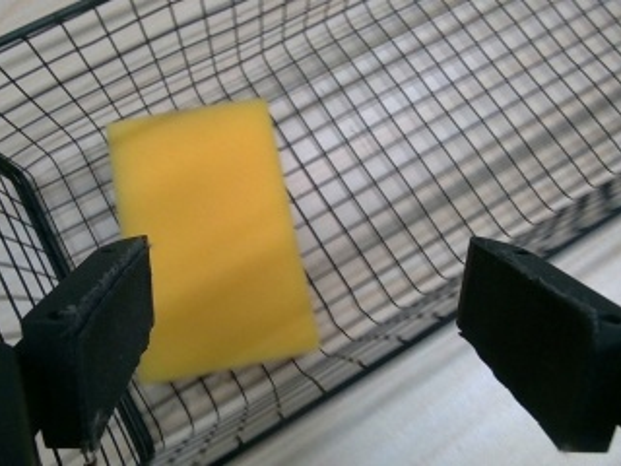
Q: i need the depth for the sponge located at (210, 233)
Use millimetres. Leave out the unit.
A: 162
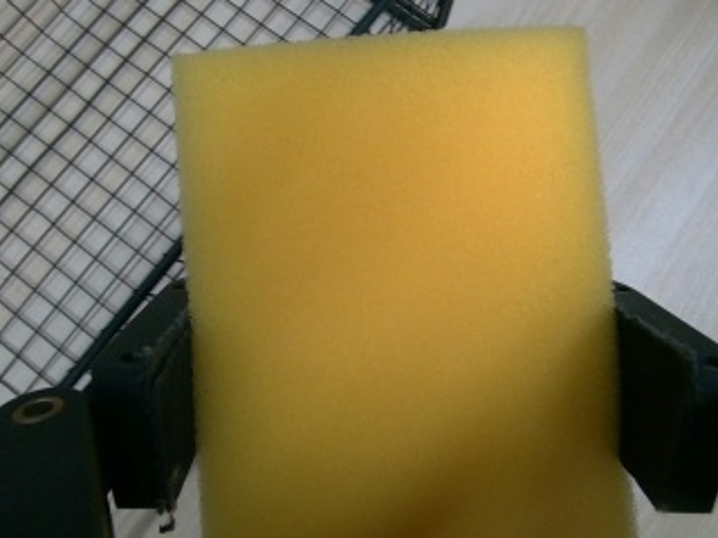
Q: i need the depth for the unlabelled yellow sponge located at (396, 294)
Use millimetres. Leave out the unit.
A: 75
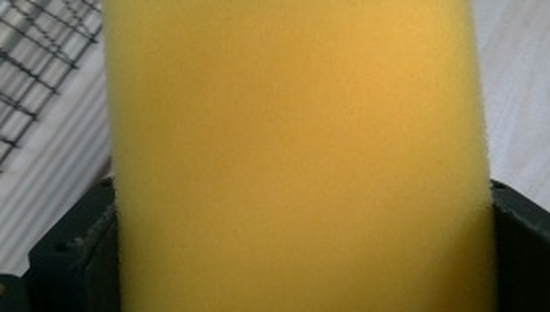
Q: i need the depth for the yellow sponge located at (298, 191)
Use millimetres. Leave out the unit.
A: 75
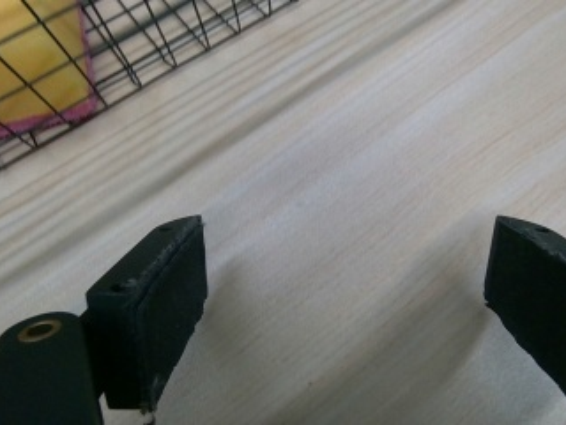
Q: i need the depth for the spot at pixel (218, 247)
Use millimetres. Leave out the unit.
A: 117
